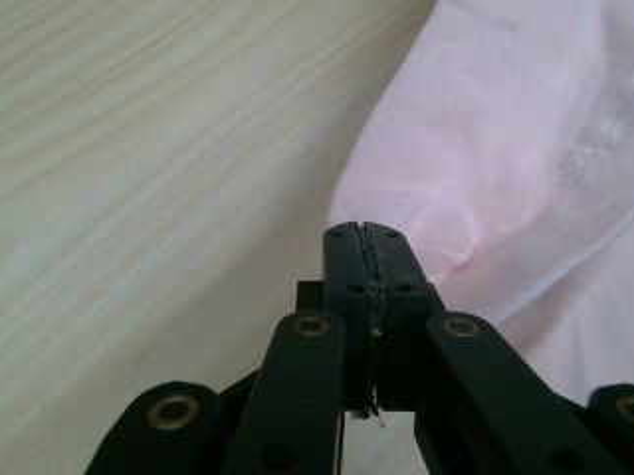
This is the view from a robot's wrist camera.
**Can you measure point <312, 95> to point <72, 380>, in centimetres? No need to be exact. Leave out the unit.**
13

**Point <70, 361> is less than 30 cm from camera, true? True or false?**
True.

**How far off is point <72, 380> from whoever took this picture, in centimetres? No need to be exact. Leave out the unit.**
13

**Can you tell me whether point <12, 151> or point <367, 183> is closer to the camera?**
point <367, 183>

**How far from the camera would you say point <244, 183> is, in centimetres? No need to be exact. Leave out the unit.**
16

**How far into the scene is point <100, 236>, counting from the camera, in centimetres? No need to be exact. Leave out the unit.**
15

